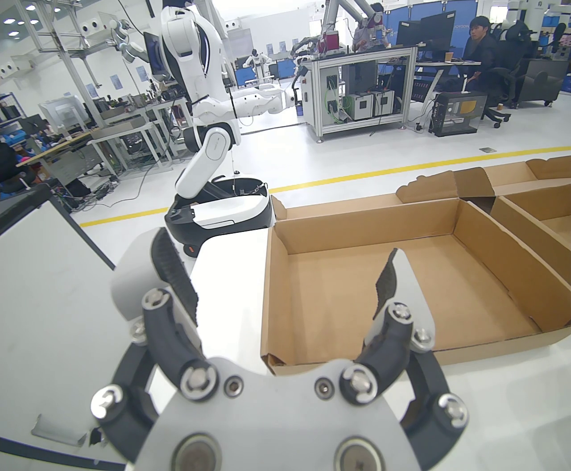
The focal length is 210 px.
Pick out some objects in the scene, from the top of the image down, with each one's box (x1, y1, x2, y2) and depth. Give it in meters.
black computer monitor: [420, 11, 456, 60]; 2.076 m
black computer monitor: [396, 21, 422, 46]; 2.392 m
black computer monitor: [143, 32, 170, 76]; 0.882 m
black office chair: [269, 63, 280, 83]; 4.609 m
white metal box: [373, 90, 394, 117]; 2.670 m
white metal box: [343, 94, 373, 120]; 2.673 m
brown cardboard box: [261, 198, 571, 374]; 0.264 m

